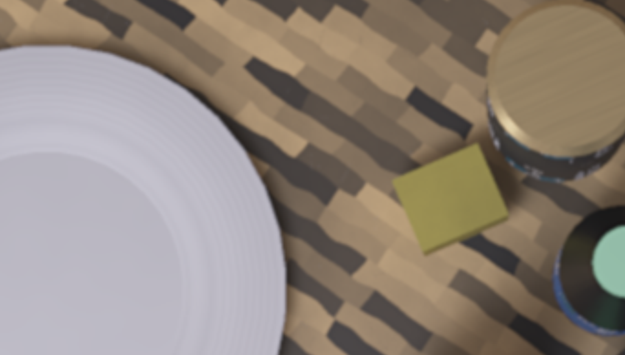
In this picture, how far from the camera is the surface at column 61, row 286?
A. 1771mm B. 911mm
B
What is the distance between the camera and the surface at column 181, row 180?
A. 904mm B. 576mm
A
The surface at column 156, row 240 closer than 2000mm to the lens?
A. Yes B. No
A
Estimate the distance between the camera and the surface at column 136, row 215.
A. 911mm B. 477mm
A
camera to the surface at column 461, row 178 distance pls
A. 452mm B. 867mm C. 3186mm D. 1662mm
B
Find the depth of the surface at column 243, row 308.
A. 93mm B. 198mm C. 420mm D. 891mm
D
Estimate depth: the surface at column 127, row 262.
A. 909mm B. 247mm C. 474mm D. 1743mm
A
